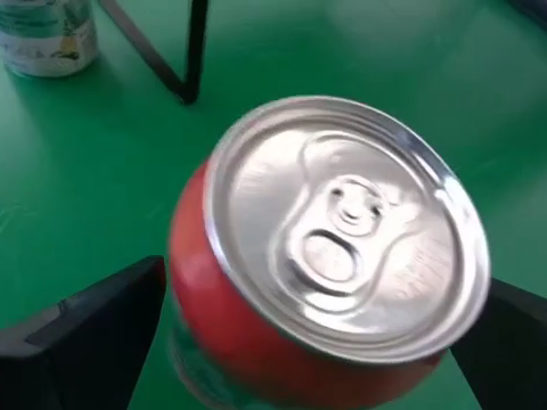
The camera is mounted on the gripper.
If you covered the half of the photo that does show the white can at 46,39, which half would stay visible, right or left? Right.
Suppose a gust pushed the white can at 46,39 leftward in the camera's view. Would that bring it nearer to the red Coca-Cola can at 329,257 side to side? No.
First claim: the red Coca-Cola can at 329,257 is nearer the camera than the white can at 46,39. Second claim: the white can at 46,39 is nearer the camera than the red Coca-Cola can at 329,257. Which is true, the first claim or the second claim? The first claim.
